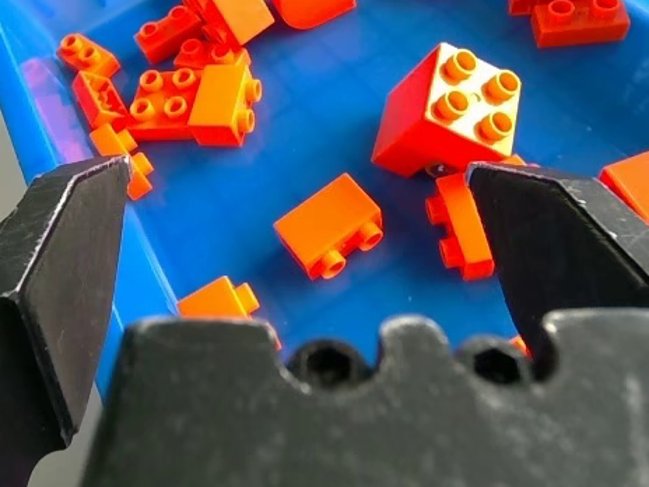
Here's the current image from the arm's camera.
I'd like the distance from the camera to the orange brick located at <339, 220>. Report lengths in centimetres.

The orange brick located at <339, 220> has a depth from the camera of 17.0 centimetres.

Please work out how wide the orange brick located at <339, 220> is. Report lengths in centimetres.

Measured across, the orange brick located at <339, 220> comes to 2.1 centimetres.

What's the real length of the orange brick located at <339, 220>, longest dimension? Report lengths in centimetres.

The maximum extent of the orange brick located at <339, 220> is roughly 3.0 centimetres.

